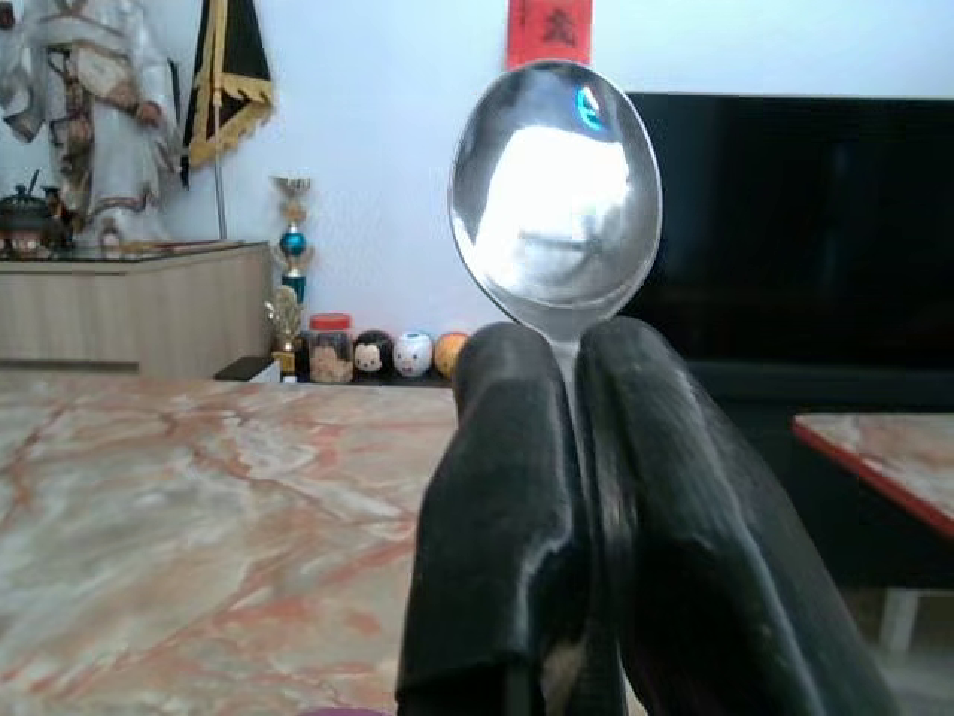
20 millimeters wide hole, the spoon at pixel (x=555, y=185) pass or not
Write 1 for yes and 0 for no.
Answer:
0
